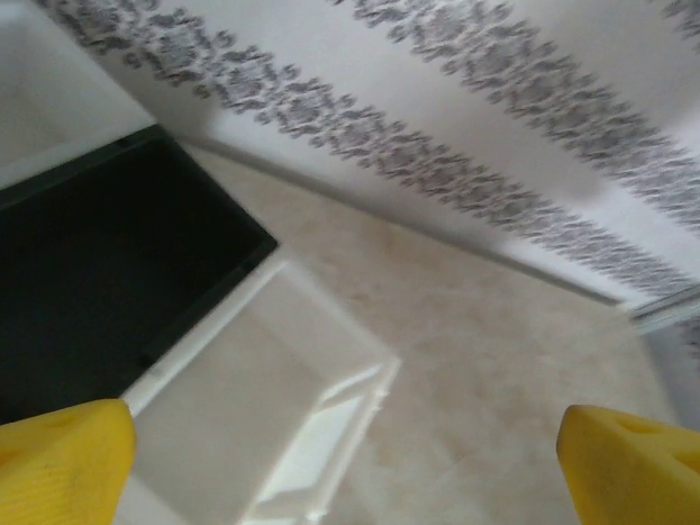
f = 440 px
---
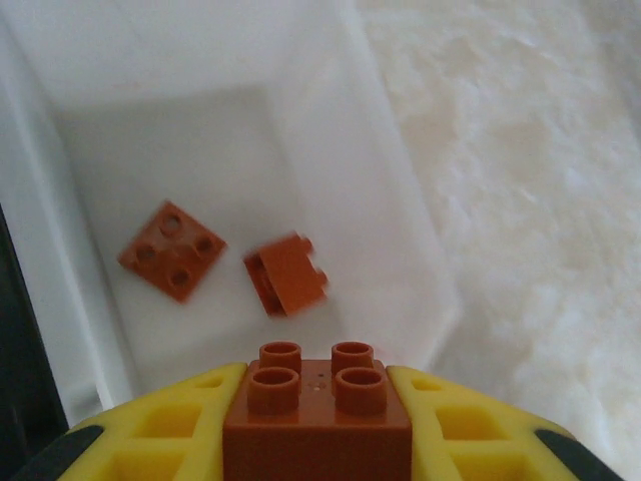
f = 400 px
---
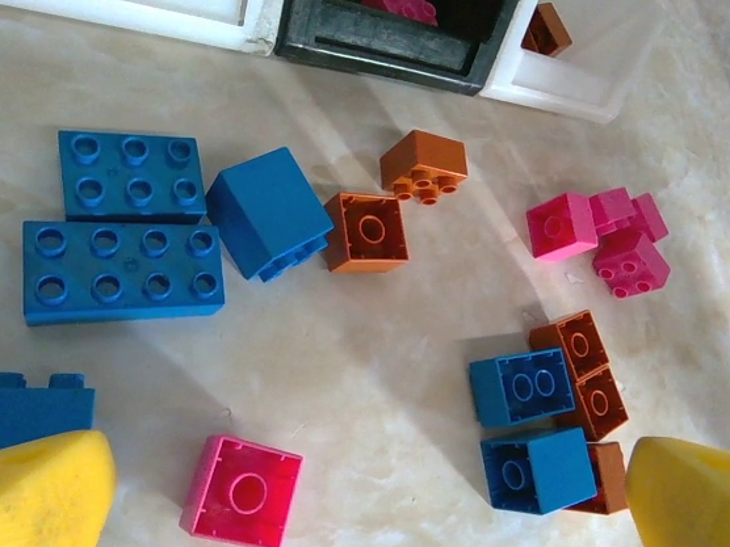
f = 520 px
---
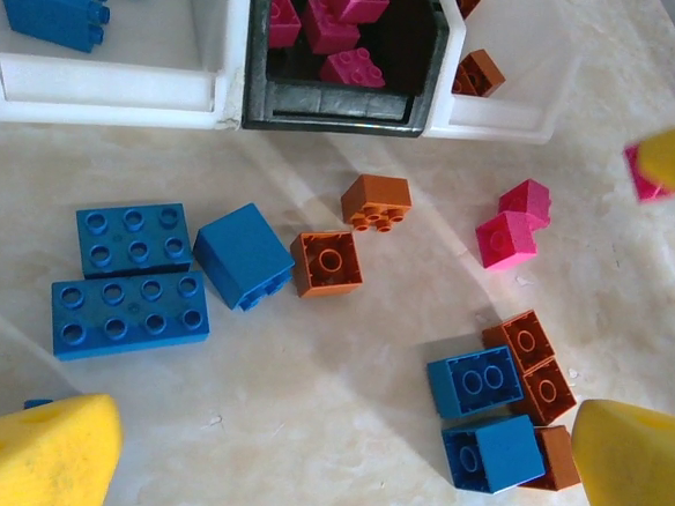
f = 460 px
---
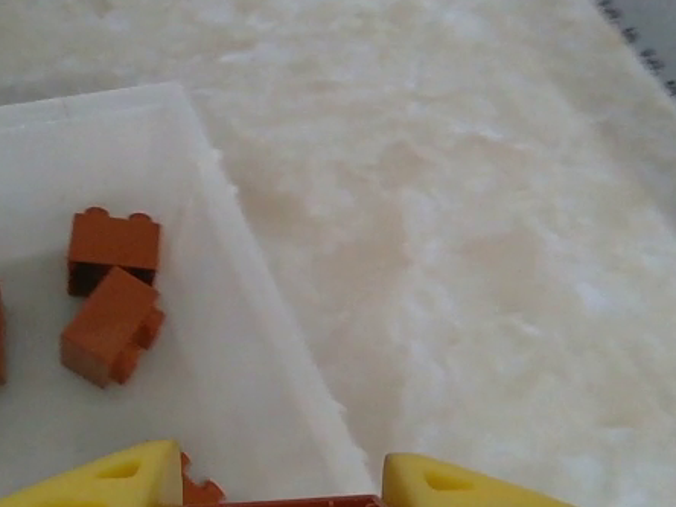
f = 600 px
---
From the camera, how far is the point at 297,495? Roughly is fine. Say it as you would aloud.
Eighteen centimetres
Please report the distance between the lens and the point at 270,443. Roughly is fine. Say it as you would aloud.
Eighteen centimetres
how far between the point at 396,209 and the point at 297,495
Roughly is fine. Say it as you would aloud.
Seventeen centimetres
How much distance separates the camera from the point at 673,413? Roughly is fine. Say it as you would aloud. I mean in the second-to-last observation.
Thirty-four centimetres
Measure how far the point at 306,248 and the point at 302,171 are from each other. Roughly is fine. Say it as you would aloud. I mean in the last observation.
Four centimetres
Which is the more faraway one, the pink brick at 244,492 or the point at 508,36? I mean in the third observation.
The point at 508,36
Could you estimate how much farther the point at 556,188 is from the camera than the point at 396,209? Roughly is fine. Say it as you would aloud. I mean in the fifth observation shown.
Five centimetres
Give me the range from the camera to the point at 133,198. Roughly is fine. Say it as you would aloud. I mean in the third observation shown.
Eighteen centimetres
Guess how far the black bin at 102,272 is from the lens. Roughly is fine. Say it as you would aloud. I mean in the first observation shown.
Thirty centimetres
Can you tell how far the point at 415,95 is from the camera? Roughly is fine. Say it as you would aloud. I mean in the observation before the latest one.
Twenty-eight centimetres
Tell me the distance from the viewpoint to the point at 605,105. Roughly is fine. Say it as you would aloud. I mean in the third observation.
Thirty-three centimetres
